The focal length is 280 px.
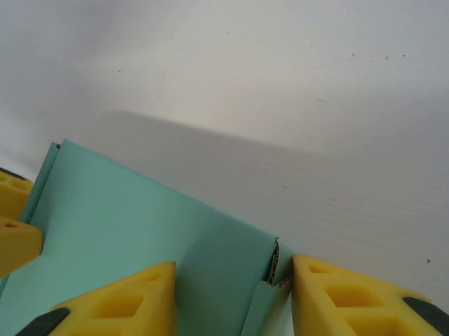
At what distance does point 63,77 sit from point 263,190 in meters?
0.243

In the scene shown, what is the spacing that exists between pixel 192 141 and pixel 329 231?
9.0 centimetres

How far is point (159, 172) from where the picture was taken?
16.9cm

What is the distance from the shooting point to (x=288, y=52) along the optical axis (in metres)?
0.142

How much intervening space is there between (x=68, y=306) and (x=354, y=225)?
99 millimetres

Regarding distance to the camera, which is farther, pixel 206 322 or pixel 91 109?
pixel 91 109

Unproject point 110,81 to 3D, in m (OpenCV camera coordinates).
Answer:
(-0.093, -0.070, 0.220)

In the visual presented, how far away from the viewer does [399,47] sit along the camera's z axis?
4.52 inches

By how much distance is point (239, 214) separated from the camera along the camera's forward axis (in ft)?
0.443

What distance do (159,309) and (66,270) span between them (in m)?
0.078

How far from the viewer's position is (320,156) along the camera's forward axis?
0.122 metres

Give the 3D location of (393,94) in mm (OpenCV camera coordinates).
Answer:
(69, -30, 112)

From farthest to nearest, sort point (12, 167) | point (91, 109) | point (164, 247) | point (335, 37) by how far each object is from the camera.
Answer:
point (12, 167), point (91, 109), point (335, 37), point (164, 247)

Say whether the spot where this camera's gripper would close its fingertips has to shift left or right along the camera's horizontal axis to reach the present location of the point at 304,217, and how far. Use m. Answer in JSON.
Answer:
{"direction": "right", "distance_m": 0.033}

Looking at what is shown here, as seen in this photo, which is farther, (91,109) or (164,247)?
(91,109)

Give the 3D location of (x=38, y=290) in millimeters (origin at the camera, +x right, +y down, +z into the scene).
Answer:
(-89, 59, 129)

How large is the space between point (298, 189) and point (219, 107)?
0.067 metres

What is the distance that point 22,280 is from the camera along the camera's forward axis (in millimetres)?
134

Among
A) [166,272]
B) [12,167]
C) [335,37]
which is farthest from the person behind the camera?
[12,167]

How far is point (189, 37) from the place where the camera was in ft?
0.603

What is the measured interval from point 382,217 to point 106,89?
21.2 centimetres

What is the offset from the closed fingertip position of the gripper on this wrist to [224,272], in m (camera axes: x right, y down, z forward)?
(-0.002, -0.001, -0.003)

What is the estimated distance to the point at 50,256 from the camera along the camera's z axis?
129 mm

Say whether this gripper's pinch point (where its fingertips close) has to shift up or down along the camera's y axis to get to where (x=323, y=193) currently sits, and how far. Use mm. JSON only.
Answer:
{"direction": "up", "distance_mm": 24}

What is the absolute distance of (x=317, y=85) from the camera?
130 mm

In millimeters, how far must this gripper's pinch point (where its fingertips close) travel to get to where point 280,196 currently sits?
47

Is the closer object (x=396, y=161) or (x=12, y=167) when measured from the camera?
(x=396, y=161)
